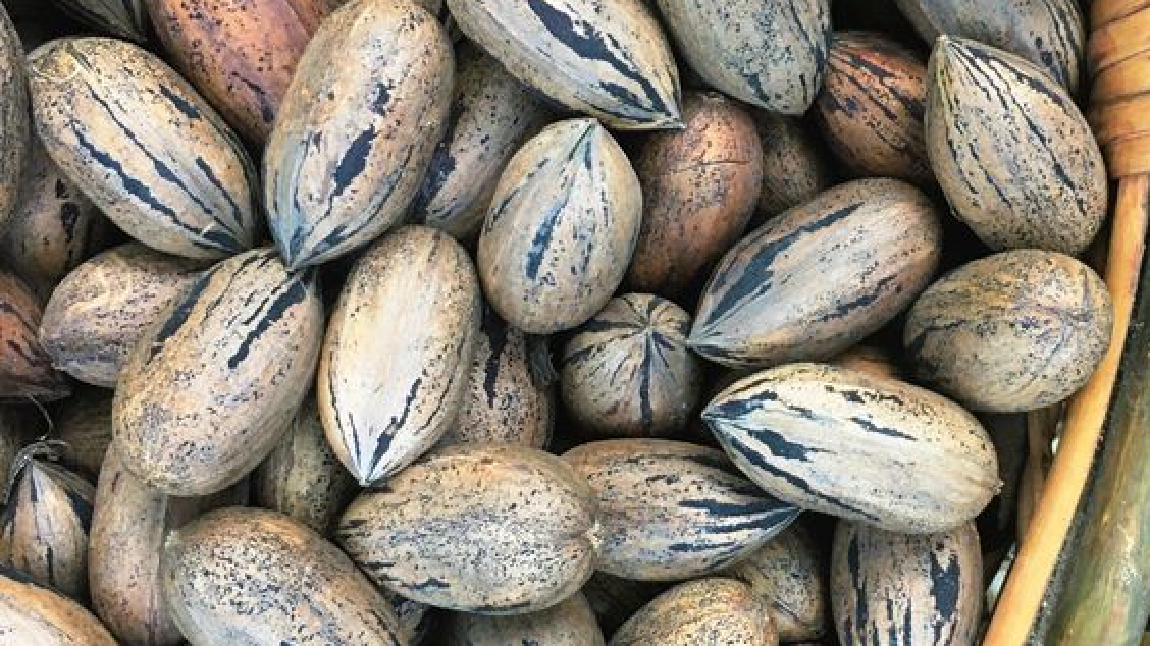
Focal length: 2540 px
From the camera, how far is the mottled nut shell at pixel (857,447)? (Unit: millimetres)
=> 359 mm.
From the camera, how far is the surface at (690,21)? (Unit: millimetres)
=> 372 mm.
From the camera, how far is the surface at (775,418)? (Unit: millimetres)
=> 359 mm.
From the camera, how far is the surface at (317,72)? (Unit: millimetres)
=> 364 mm.
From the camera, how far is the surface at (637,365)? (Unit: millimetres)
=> 373 mm.
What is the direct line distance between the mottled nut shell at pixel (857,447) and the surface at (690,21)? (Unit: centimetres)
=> 6.6 cm.
